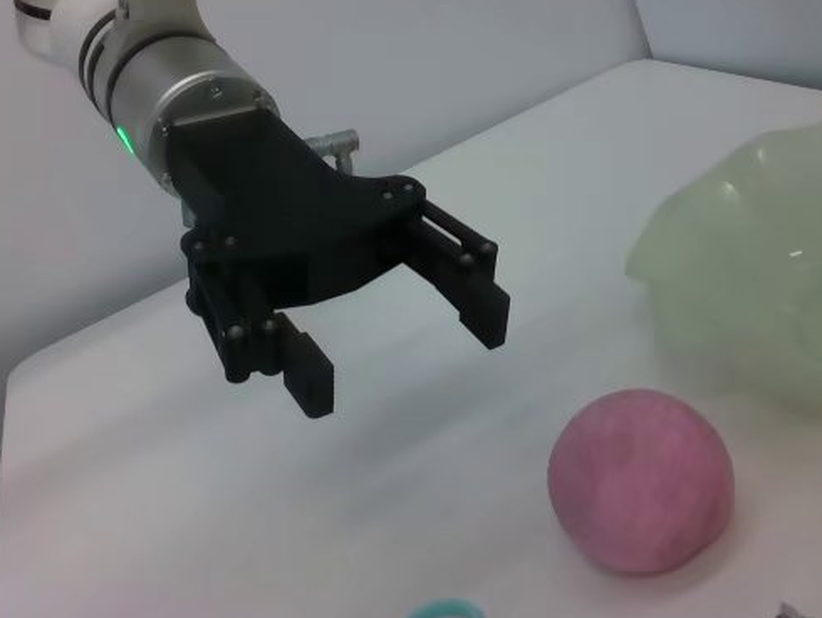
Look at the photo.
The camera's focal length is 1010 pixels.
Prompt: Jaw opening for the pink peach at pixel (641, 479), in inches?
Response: About 2.6 inches, judging by the image.

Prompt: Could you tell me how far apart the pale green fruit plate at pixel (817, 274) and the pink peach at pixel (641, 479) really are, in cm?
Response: I get 19.1 centimeters.

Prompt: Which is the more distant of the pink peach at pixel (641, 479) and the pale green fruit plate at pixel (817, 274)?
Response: That's the pale green fruit plate.

